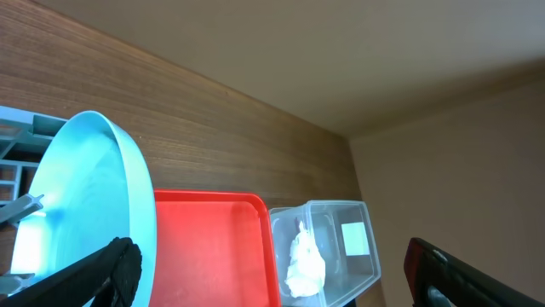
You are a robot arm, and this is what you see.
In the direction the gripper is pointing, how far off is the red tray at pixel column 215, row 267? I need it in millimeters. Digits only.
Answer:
218
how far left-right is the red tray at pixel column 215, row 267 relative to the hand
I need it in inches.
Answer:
3.3 to the left
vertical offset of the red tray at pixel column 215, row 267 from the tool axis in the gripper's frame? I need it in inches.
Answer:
10.0 down
